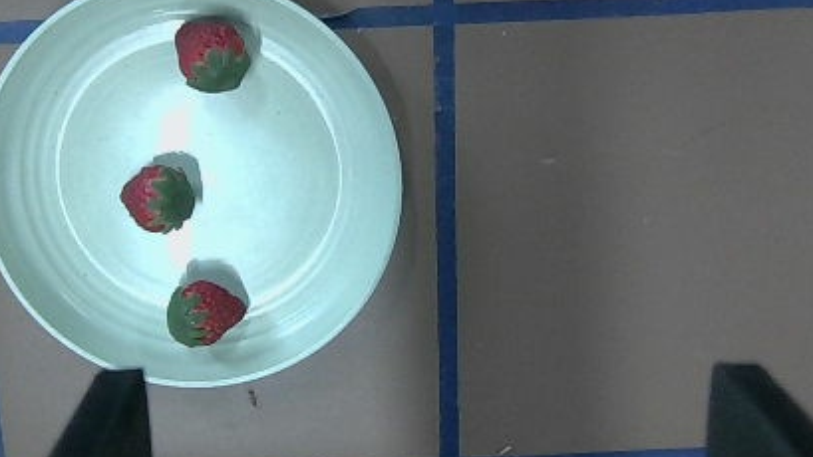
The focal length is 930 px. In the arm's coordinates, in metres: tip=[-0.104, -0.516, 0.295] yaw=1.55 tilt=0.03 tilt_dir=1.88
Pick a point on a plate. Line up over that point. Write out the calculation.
Plate: pixel (336, 155)
Spot straight below the gripper: (383, 130)
Gap right in the picture: about -0.023 m
Gap up in the picture: about -0.014 m
Picture right, in the arm's axes = (cos(yaw), sin(yaw)) = (cos(1.55), sin(1.55)) = (0.021, 1.000)
Picture up, in the arm's axes = (-sin(yaw), cos(yaw)) = (-1.000, 0.021)
Move = gap right * picture right + gap up * picture up = -0.023 * (0.021, 1.000) + (-0.014) * (-1.000, 0.021) = (0.014, -0.023) m
Target = tip + move = (-0.104, -0.516) + (0.014, -0.023) = (-0.090, -0.539) m
Distance to move = sqrt(0.014^2 + (-0.023)^2) = 0.027 m
Lined up before the move (within 0.02 m)? 0.027 >= 0.02, so no
